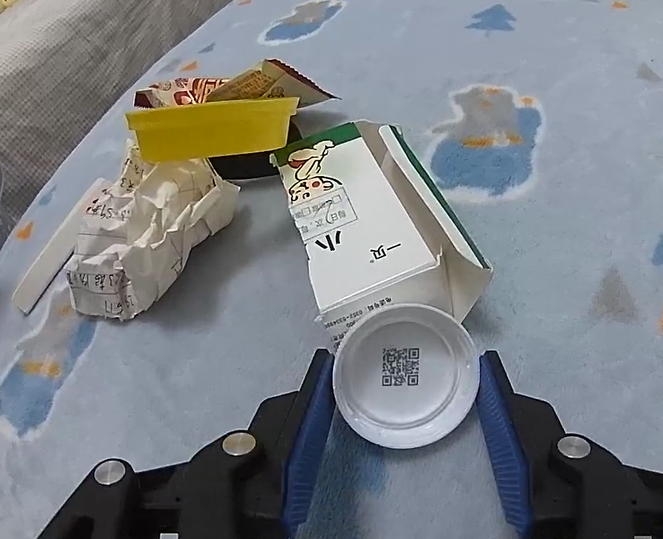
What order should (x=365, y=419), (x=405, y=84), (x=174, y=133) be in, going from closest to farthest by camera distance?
(x=365, y=419), (x=174, y=133), (x=405, y=84)

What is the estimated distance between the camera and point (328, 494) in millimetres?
118

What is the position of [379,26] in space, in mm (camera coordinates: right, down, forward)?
(29, -172, 280)

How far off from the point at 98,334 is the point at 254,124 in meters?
0.111

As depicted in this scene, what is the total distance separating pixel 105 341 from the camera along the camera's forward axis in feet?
0.557

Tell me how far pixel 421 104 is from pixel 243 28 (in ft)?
0.677

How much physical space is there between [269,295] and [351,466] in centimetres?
7.0

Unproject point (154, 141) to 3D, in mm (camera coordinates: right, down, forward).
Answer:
(-66, -45, 147)

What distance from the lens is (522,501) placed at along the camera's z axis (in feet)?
0.216

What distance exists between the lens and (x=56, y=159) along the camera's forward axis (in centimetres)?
48.6

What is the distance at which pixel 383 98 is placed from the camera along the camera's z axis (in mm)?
223

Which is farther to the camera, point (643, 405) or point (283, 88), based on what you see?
point (283, 88)

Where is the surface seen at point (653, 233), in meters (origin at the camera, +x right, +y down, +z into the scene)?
(0.124, -0.013, 0.139)

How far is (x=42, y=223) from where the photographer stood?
23.5 centimetres

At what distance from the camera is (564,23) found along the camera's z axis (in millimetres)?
246

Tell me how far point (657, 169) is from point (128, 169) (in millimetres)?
231

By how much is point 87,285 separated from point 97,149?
14.7 cm

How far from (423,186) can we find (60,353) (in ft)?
0.562

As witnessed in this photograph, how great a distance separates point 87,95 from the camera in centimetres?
50.6

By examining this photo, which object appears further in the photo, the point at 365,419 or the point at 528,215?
the point at 528,215

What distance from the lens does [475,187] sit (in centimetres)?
17.2

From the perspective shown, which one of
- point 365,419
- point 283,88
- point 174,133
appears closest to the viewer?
point 365,419

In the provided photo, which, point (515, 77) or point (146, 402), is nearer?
point (146, 402)
